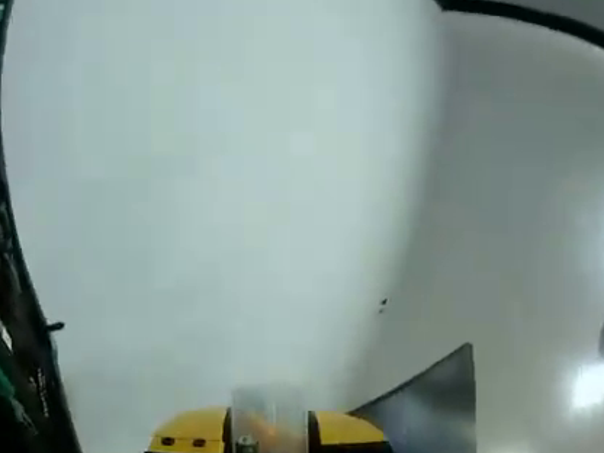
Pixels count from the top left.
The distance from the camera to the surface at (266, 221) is 89.2 centimeters.
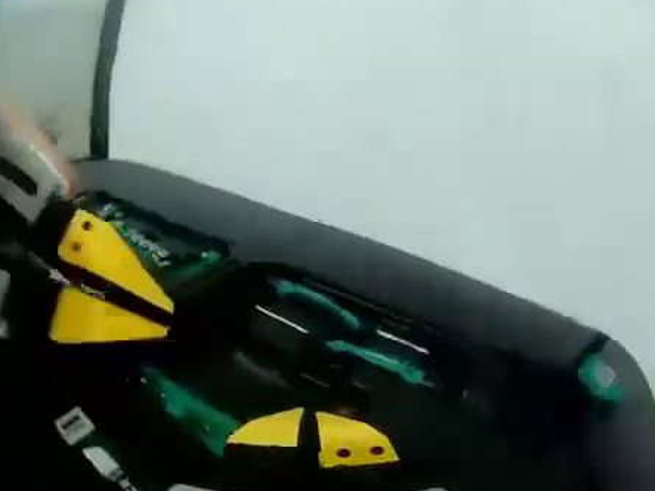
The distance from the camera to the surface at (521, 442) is 11.8 centimeters.
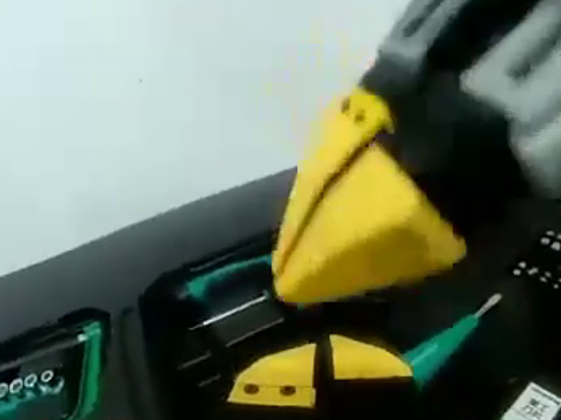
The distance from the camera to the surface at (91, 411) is 11.5 centimeters.
